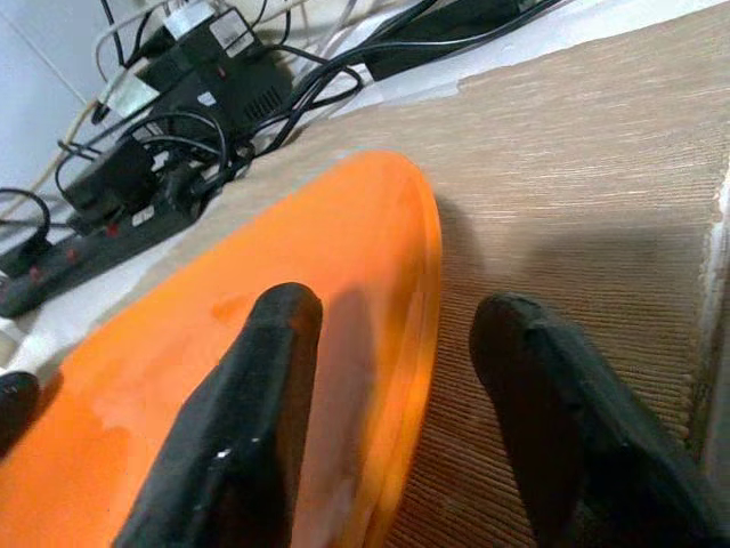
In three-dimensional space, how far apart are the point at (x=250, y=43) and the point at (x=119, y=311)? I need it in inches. 12.5 in
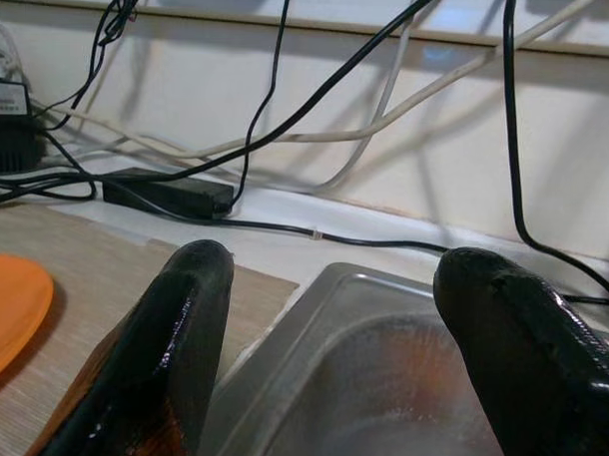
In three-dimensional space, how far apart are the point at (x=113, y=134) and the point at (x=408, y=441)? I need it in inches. 18.4 in
